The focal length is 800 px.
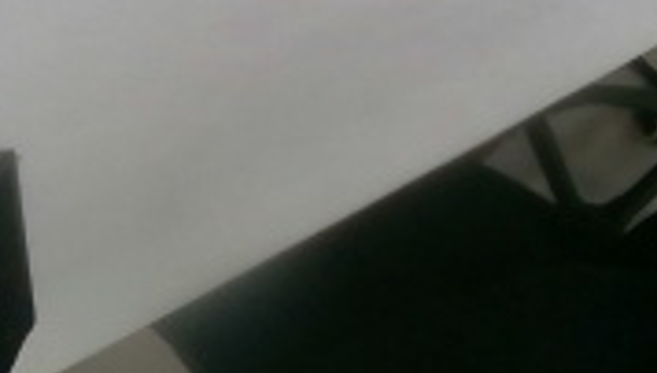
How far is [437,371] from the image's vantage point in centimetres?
28.5

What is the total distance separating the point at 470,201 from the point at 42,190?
16.8 centimetres

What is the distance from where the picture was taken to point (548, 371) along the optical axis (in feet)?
0.924

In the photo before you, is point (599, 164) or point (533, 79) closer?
point (533, 79)

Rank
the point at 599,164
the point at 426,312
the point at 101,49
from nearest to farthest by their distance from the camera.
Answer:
the point at 101,49
the point at 426,312
the point at 599,164

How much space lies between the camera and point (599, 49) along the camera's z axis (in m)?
0.178

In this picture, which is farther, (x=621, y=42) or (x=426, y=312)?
(x=426, y=312)

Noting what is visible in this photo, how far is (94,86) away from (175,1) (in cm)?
2.6

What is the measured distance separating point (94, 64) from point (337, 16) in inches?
2.10

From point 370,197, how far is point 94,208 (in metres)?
0.062

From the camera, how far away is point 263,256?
0.608ft

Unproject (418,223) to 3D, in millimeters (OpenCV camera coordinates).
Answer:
(32, 13, 290)

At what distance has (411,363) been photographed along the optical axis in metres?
0.286

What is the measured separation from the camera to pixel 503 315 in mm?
286

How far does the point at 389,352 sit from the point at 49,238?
144 mm

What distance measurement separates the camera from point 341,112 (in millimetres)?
177

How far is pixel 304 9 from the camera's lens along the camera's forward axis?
16.9 cm

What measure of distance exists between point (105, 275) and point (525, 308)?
0.523ft

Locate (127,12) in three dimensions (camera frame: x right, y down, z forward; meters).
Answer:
(-0.043, -0.037, 0.165)

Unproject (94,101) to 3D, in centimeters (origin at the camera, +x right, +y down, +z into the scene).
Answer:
(-5.1, -1.9, 17.0)

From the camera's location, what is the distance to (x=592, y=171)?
79.4 cm

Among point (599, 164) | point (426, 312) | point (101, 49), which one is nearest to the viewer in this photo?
point (101, 49)

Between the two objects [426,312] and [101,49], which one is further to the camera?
[426,312]
